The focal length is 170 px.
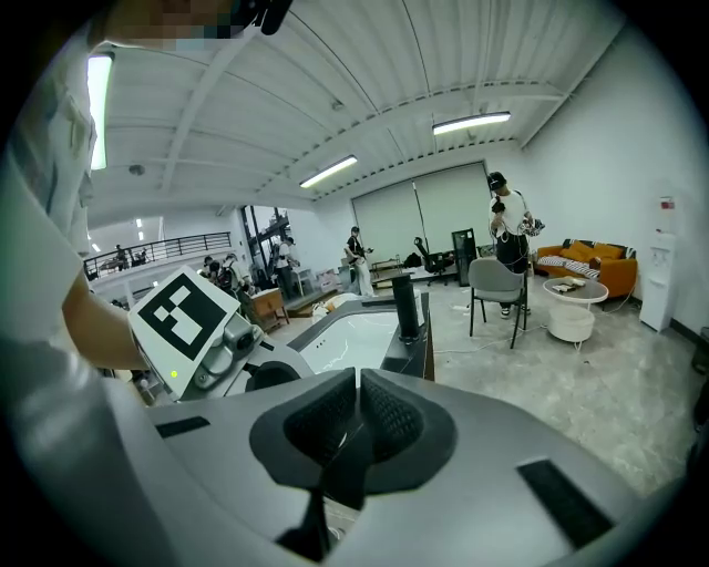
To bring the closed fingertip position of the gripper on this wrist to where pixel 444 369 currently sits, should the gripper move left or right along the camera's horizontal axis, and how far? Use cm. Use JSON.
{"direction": "right", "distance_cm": 73.7}

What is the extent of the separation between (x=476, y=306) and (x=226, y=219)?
629.7 cm

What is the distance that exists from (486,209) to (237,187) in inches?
221.68

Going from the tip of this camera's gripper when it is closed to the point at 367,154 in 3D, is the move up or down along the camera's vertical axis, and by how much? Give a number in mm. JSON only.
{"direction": "up", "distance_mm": 2760}

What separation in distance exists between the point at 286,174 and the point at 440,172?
361.9 cm

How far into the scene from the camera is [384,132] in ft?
7.577

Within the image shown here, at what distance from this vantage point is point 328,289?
485.9 centimetres

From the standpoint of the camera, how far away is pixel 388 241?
4367mm

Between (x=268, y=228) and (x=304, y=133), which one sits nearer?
(x=304, y=133)

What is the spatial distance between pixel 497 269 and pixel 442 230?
3176mm

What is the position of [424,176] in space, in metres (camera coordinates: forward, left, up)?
(3.634, -1.712, 2.739)

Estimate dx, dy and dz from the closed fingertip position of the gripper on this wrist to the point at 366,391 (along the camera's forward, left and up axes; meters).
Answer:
(-0.013, -0.013, -0.013)

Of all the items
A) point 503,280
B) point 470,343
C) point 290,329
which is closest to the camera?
point 503,280

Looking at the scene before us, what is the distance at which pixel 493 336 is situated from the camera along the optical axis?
1.375 meters

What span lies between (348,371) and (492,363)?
158.7 centimetres

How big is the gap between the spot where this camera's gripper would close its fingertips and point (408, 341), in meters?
0.379

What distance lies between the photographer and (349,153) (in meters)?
2.796

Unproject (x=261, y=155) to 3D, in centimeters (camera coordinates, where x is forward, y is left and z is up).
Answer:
(210.6, 154.8, 210.7)

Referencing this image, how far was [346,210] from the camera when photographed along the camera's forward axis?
14.754 ft

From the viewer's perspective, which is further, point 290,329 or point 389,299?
point 290,329

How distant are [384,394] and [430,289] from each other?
357.8 centimetres

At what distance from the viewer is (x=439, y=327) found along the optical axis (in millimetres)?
1877

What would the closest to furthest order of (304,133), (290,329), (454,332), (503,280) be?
1. (503,280)
2. (454,332)
3. (304,133)
4. (290,329)

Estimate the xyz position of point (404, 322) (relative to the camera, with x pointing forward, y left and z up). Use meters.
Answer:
(0.448, -0.132, -0.106)

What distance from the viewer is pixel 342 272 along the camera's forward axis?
4.379 meters

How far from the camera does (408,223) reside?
4064mm

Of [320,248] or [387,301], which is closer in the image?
[387,301]
